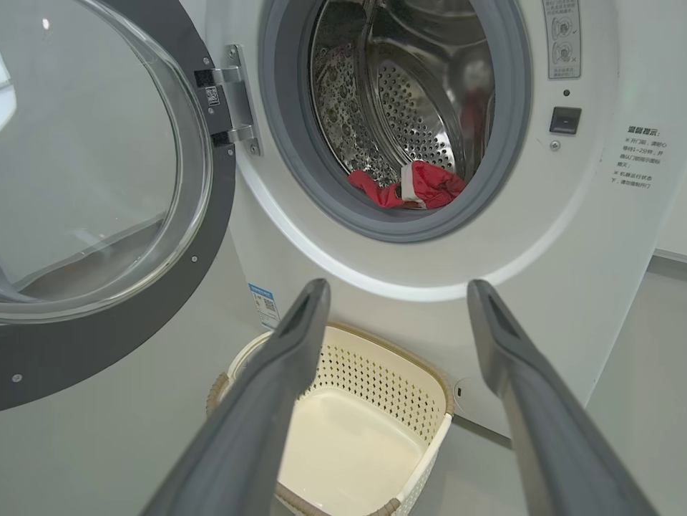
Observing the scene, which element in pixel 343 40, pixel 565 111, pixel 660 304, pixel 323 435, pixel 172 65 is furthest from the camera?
pixel 660 304

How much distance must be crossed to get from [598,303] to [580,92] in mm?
181

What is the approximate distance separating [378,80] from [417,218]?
0.40 meters

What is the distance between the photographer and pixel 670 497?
38.4 centimetres

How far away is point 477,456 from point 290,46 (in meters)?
0.57

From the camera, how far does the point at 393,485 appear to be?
17.48 inches

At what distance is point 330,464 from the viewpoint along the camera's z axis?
1.573 ft

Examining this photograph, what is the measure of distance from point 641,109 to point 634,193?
0.196 feet

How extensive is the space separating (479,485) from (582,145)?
16.54 inches

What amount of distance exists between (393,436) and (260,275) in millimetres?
323

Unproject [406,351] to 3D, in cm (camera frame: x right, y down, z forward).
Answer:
(8.6, 12.7, 47.3)

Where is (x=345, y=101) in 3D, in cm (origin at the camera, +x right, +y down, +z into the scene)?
(0.3, -28.5, 64.3)

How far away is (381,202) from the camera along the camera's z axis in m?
0.46

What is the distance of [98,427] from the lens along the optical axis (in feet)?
1.88

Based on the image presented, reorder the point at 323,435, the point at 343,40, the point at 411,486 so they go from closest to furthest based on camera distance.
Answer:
1. the point at 411,486
2. the point at 323,435
3. the point at 343,40

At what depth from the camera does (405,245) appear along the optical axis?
413 mm

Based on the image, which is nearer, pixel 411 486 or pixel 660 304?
pixel 411 486

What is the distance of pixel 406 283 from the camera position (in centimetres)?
43.6

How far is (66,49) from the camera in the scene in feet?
1.04

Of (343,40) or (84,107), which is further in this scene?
(343,40)

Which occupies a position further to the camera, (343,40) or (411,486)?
(343,40)

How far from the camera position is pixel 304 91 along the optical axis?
0.45 meters

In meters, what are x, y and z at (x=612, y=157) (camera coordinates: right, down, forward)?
(0.195, -0.073, 0.233)
